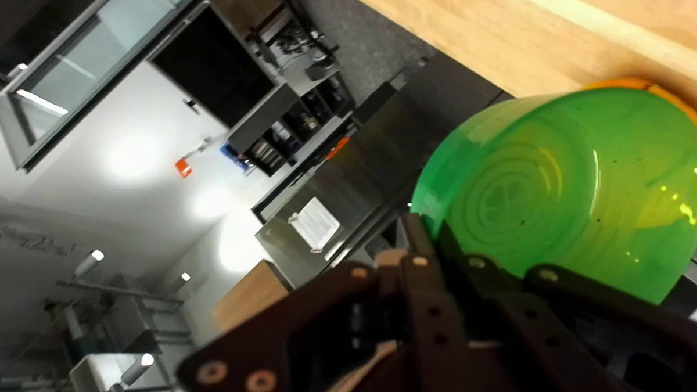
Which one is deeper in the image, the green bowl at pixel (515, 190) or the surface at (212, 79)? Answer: Probably the surface at (212, 79).
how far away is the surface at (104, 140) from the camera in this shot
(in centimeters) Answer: It's about 407.4 cm away.
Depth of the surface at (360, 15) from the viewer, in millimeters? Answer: It's roughly 4016 mm from the lens.
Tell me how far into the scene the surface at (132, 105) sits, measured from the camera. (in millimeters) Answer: 4020 mm, roughly.
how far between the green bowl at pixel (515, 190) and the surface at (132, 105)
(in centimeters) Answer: Roughly 445.1 cm.
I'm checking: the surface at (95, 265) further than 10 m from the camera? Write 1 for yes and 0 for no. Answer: 0
